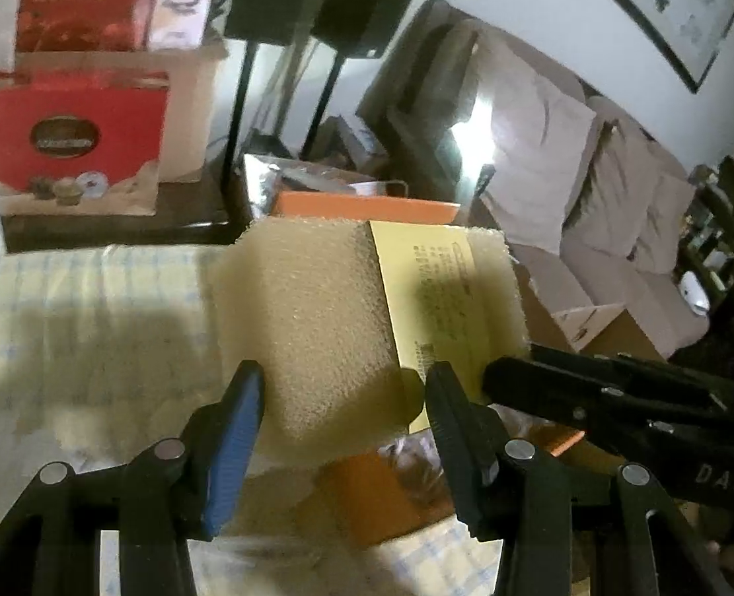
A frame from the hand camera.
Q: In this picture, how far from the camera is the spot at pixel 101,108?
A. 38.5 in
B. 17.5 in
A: B.
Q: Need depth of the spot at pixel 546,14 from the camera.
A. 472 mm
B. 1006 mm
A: B.
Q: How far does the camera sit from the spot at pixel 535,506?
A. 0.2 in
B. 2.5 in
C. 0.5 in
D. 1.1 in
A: B.
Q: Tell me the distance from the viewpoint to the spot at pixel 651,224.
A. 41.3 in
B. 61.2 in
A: B.
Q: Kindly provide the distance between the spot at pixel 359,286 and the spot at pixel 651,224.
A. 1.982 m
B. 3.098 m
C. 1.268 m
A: A.
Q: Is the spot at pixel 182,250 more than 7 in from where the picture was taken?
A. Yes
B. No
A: A.
